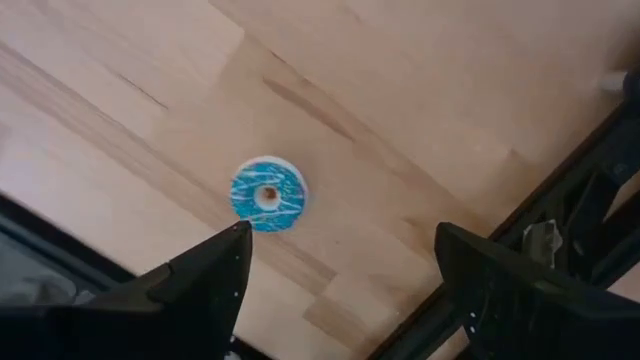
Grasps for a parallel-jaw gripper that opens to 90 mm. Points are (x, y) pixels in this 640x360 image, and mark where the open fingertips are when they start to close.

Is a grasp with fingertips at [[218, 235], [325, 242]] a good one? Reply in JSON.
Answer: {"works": false, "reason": "misses"}

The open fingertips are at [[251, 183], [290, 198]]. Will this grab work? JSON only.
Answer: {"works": false, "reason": "too_narrow"}

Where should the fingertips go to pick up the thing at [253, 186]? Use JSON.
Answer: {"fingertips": [[222, 167], [317, 213]]}

